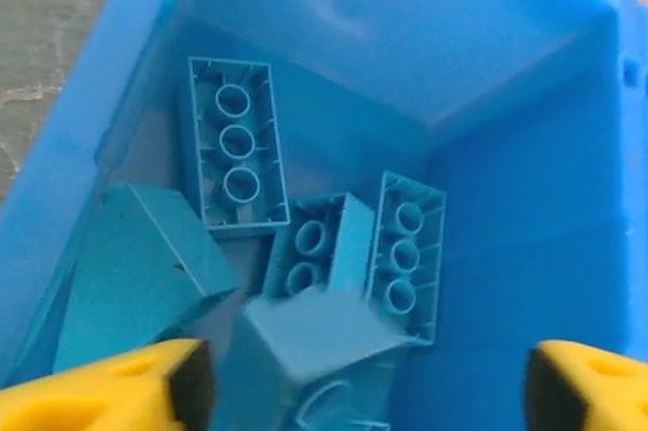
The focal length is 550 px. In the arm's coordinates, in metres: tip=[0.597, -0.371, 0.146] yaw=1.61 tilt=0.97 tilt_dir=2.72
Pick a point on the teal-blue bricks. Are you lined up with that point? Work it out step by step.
Teal-blue bricks: at (328, 246)
Going straight down, the gripper lands at: (188, 374)
Gap right in the picture ≈ 0.041 m
Gap up in the picture ≈ 0.045 m
Picture right, in the arm's axes = (cos(yaw), sin(yaw)) = (cos(1.61), sin(1.61)) = (-0.039, 0.999)
Picture up, in the arm's axes = (-sin(yaw), cos(yaw)) = (-0.999, -0.039)
Move = gap right × picture right + gap up × picture up = 0.041 × (-0.039, 0.999) + 0.045 × (-0.999, -0.039) = (-0.047, 0.039) m
Target = tip + move = (0.597, -0.371) + (-0.047, 0.039) = (0.550, -0.332) m
Length of the move = √((-0.047)² + 0.039²) = 0.061 m
Lined up (within 0.02 m)? 0.061 ≥ 0.02, so no
